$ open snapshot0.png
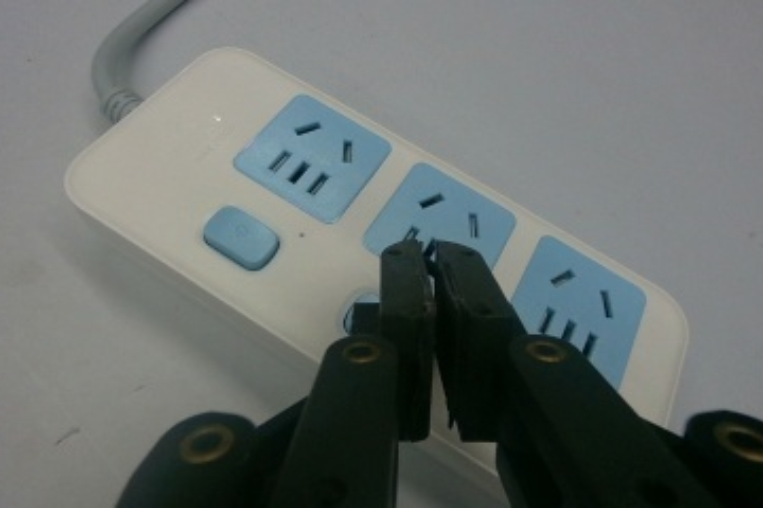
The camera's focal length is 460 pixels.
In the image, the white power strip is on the left.
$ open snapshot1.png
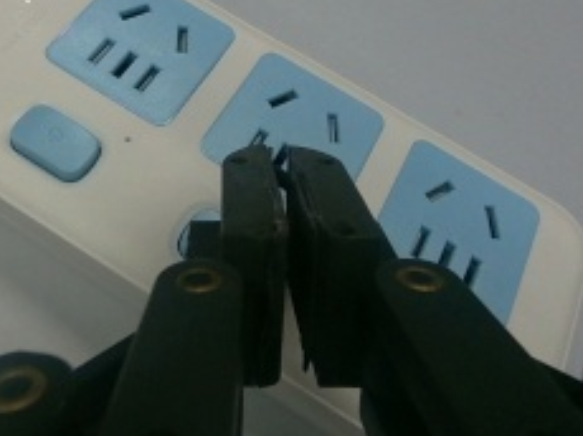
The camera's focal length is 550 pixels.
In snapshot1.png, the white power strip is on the left.
